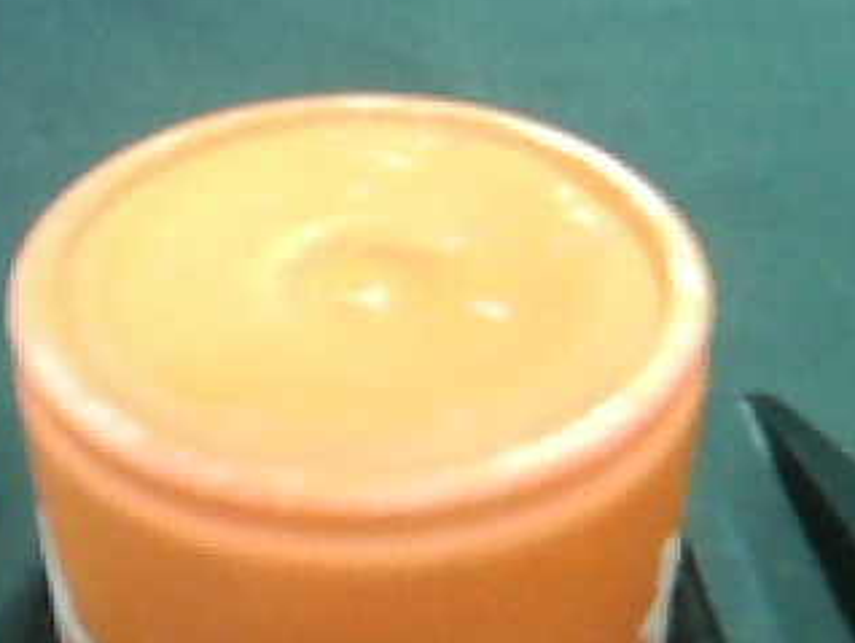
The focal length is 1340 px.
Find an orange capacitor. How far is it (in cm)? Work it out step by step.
Position in the image: (361, 353)
Endpoints: (30, 456), (689, 456)
Size in pixels = 689 - 30 = 659 px
True size ≈ 3.9 cm
Depth = focal length * true size / size in pixels = 1340 * 3.9 / 659 = 7.9 cm
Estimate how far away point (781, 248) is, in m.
0.484
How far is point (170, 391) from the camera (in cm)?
7.7
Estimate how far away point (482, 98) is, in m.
0.530
